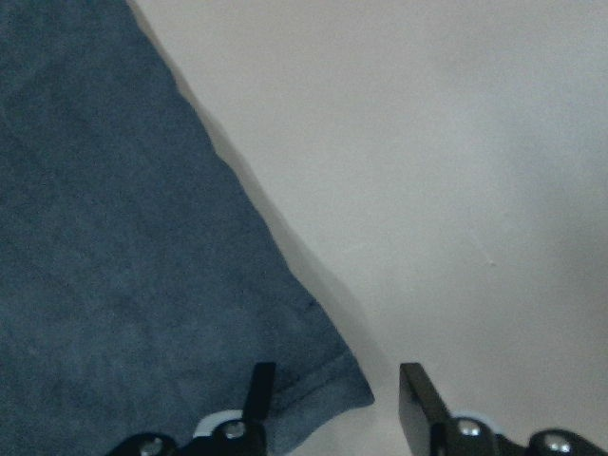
The camera is separated from the shirt at pixel (115, 237) by 18 centimeters.
The spot at pixel (265, 67) lies at roughly 19 centimeters from the camera.
By my estimate, the spot at pixel (63, 266) is 18 centimeters from the camera.
The spot at pixel (290, 353) sits 17 centimeters from the camera.
Between the spot at pixel (265, 67) and the shirt at pixel (115, 237), the distance is 9 centimeters.
Looking through the camera, the spot at pixel (223, 437) is about 11 centimeters away.
As the crow flies, the spot at pixel (290, 353) to the spot at pixel (356, 406) is 3 centimeters.
The estimated depth of the spot at pixel (356, 406) from the camera is 17 centimeters.
